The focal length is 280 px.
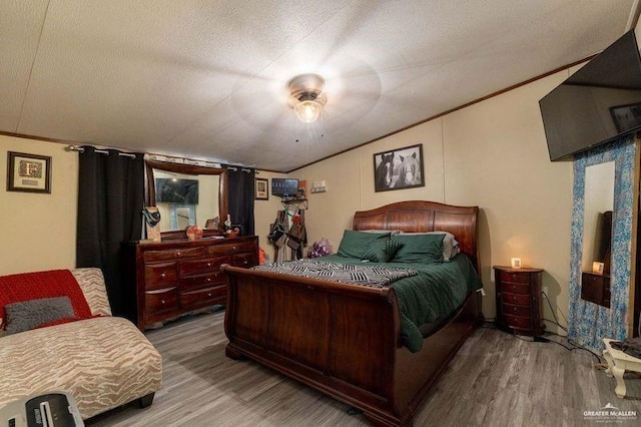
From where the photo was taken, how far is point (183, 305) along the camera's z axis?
3.41 meters

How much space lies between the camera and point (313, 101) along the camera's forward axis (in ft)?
8.08

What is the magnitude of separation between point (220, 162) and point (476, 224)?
11.9 ft

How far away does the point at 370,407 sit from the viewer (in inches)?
64.1

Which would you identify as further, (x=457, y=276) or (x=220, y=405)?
(x=457, y=276)

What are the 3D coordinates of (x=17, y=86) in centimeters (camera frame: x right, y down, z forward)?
(-224, -94, 205)

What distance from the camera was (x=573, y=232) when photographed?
265 cm

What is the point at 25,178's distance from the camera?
278 cm

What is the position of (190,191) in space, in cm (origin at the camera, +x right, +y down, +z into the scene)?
(-186, -31, 398)

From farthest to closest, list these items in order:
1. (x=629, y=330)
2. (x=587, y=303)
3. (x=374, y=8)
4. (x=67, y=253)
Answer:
(x=67, y=253) > (x=587, y=303) > (x=629, y=330) > (x=374, y=8)

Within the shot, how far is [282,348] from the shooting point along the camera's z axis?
216 centimetres

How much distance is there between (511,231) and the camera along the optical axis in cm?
308

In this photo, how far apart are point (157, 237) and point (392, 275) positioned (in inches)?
118

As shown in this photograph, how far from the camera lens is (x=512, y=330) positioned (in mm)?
2844

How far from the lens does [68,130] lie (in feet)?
9.13

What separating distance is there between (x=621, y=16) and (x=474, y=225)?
199 centimetres

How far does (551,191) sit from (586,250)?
0.63 m

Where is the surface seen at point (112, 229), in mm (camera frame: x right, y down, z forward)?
(-2443, 182, 3258)

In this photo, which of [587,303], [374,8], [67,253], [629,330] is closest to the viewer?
[374,8]

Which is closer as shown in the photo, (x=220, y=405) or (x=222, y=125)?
(x=220, y=405)

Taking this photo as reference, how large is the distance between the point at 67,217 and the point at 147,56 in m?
2.22

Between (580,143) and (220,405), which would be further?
(580,143)

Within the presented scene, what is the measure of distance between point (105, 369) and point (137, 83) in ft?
6.72
